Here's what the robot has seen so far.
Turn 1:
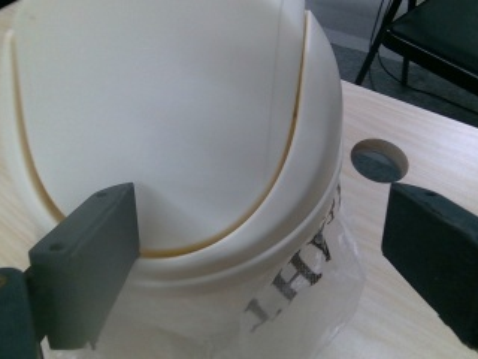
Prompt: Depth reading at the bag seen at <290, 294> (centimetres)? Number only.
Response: 12.9

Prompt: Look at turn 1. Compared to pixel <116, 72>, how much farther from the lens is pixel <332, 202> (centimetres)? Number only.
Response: 2.7

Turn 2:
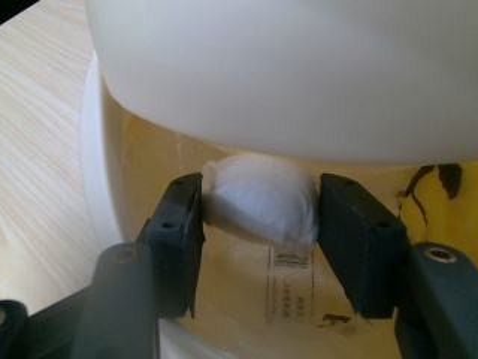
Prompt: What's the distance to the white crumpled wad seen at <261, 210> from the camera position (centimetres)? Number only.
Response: 9.2

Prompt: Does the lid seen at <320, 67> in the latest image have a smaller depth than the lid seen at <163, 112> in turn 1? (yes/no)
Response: yes

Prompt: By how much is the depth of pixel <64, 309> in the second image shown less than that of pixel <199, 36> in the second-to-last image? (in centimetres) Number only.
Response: 3.8

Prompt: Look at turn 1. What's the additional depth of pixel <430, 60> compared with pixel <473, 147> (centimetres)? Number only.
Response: 49.5

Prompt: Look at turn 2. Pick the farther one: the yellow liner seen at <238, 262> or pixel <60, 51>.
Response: pixel <60, 51>

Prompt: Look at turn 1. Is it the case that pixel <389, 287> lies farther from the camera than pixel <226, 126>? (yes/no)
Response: yes

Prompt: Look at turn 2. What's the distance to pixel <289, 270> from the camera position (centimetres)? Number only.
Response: 21.1

